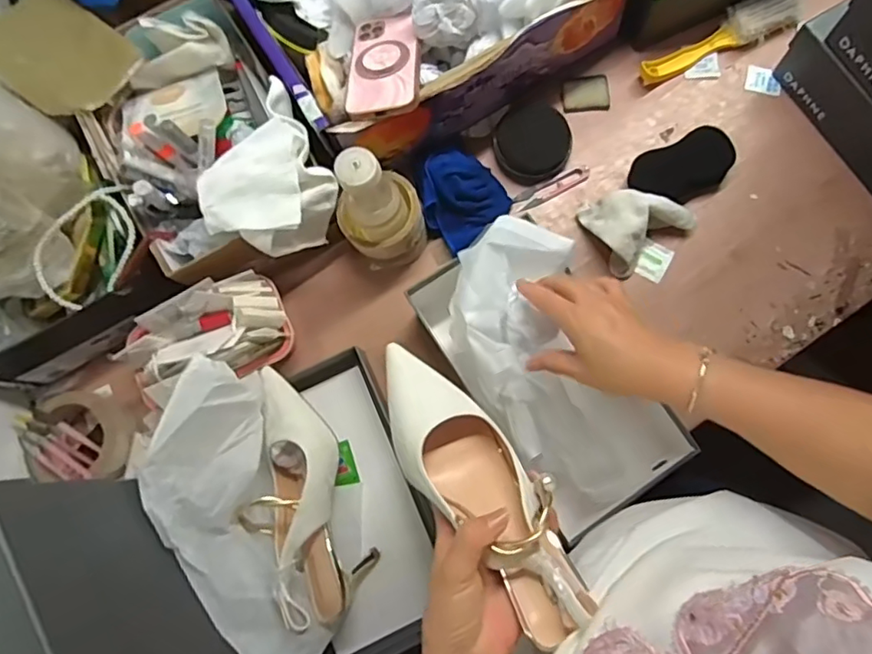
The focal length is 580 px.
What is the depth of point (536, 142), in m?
0.684
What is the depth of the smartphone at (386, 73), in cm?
60.7
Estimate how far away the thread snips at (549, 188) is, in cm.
71.1
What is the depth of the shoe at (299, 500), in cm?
58.5
